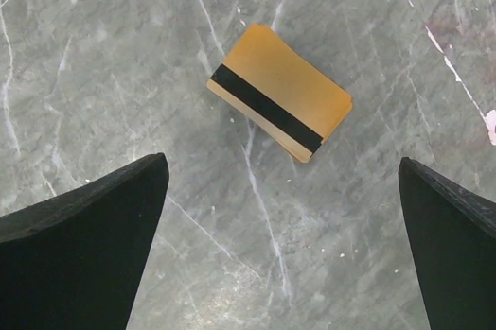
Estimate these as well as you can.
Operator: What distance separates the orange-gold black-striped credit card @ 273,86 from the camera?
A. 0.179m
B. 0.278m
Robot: B.
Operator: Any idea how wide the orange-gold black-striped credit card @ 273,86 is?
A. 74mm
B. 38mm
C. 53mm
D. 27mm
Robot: C.
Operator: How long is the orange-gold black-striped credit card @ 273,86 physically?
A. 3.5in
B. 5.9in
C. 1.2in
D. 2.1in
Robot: A.
